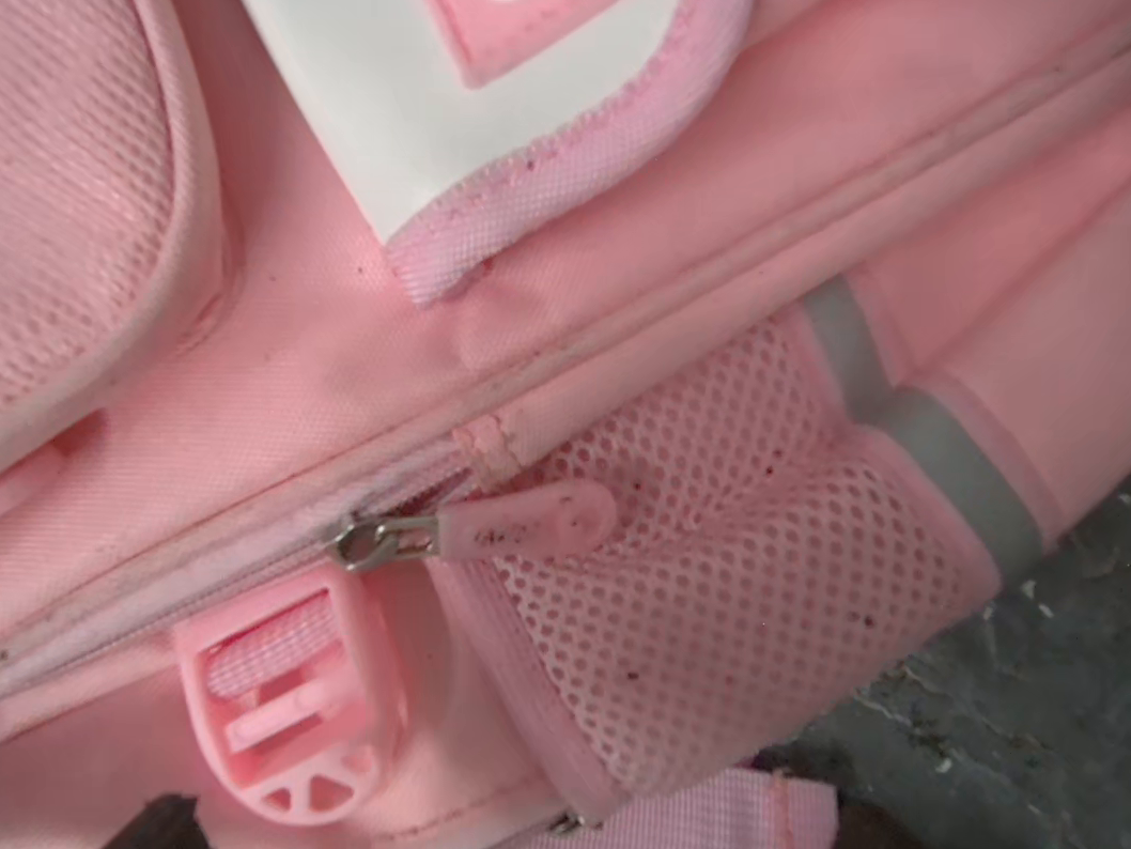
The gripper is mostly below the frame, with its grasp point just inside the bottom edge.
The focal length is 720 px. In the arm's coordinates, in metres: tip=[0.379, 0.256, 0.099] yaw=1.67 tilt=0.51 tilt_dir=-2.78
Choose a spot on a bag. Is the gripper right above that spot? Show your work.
Bag: at (81, 477)
Spot straight below the gripper: (541, 735)
Error right in the picture ≈ -0.072 m
Error up in the picture ≈ 0.042 m
Picture right, in the arm's axes = (cos(yaw), sin(yaw)) = (cos(1.67), sin(1.67)) = (-0.099, 0.995)
Picture up, in the arm's axes = (-sin(yaw), cos(yaw)) = (-0.995, -0.099)
Move = error right · picture right + error up · picture up = -0.072 · (-0.099, 0.995) + 0.042 · (-0.995, -0.099) = (-0.035, -0.076) m
New position = tip + move = (0.379, 0.256) + (-0.035, -0.076) = (0.344, 0.180) m
Length of the move = √((-0.035)² + (-0.076)²) = 0.084 m
Lined up (within 0.02 m)? 0.084 ≥ 0.02, so no
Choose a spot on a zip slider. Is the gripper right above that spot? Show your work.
Zip slider: at (552, 521)
Spot straight below the gripper: (541, 735)
Error right in the picture ≈ 0.003 m
Error up in the picture ≈ 0.036 m
Picture right, in the arm's axes = (cos(yaw), sin(yaw)) = (cos(1.67), sin(1.67)) = (-0.099, 0.995)
Picture up, in the arm's axes = (-sin(yaw), cos(yaw)) = (-0.995, -0.099)
Move = error right · picture right + error up · picture up = 0.003 · (-0.099, 0.995) + 0.036 · (-0.995, -0.099) = (-0.036, -0.001) m
New position = tip + move = (0.379, 0.256) + (-0.036, -0.001) = (0.343, 0.255) m
Length of the move = √((-0.036)² + (-0.001)²) = 0.036 m
Lined up (within 0.02 m)? 0.036 ≥ 0.02, so no
